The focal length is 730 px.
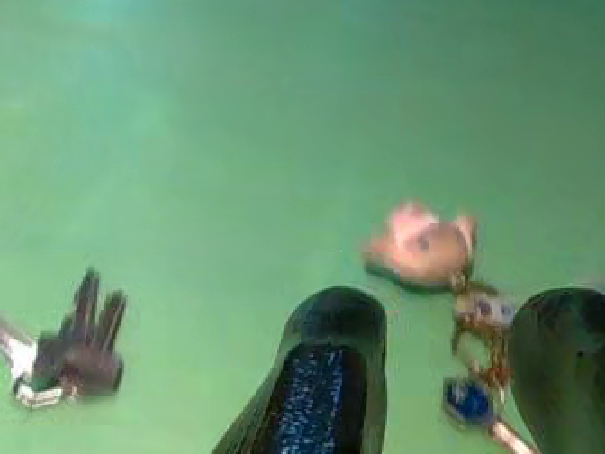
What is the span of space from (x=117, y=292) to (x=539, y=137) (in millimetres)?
209

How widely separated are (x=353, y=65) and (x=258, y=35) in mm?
50

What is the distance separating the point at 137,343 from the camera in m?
0.26

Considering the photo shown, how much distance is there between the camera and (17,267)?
272 mm

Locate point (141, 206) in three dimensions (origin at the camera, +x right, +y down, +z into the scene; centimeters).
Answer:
(-6.2, -0.7, 29.6)

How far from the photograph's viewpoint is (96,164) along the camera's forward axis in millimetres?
308

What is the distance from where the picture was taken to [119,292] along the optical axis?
0.27 metres

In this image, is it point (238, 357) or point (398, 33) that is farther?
point (398, 33)

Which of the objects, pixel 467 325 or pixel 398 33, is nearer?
pixel 467 325

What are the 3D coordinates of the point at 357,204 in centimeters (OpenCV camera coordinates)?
(2.4, -0.9, 30.7)

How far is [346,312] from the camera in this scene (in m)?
0.09

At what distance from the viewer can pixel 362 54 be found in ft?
1.23

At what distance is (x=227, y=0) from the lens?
39.1 cm

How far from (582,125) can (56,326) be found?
26.2cm

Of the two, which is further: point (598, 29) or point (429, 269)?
point (598, 29)

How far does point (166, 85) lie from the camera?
344 mm

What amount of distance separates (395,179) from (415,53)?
0.10m
